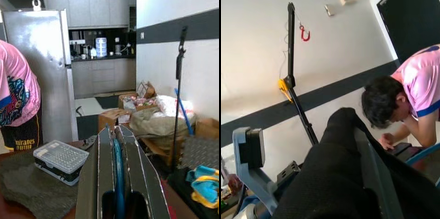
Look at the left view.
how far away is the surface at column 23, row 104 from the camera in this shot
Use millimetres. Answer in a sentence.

Seen from the camera, the surface at column 23, row 104 lies at a depth of 934 mm.

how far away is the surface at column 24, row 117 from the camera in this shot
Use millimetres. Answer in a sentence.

Seen from the camera, the surface at column 24, row 117 lies at a depth of 962 mm.

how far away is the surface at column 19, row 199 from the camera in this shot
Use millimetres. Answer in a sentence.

Seen from the camera, the surface at column 19, row 199 lies at a depth of 433 mm.

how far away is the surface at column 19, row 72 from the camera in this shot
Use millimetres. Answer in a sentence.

Seen from the camera, the surface at column 19, row 72 lies at a depth of 869 mm.

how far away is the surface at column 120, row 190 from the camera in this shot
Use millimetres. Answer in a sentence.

Seen from the camera, the surface at column 120, row 190 lies at a depth of 72 mm.

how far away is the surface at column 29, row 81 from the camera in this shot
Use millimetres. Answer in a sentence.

Seen from the camera, the surface at column 29, row 81 lies at a depth of 935 mm.

